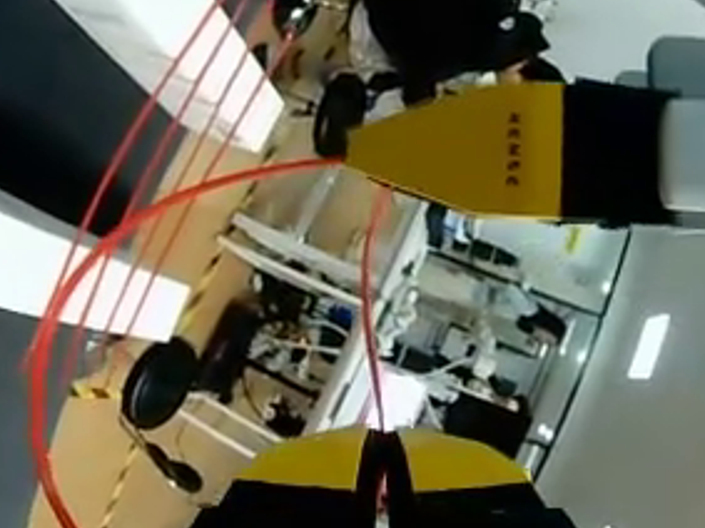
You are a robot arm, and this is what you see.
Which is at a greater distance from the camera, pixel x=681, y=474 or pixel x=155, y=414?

pixel x=681, y=474

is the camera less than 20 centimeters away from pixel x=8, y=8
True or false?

false

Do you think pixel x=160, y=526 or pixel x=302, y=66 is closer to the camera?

pixel x=302, y=66

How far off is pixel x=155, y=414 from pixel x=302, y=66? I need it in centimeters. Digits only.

155

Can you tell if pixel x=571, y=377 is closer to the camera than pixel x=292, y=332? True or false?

false

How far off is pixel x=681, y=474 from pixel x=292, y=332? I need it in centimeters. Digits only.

256

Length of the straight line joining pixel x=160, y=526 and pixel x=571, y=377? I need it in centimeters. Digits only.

481

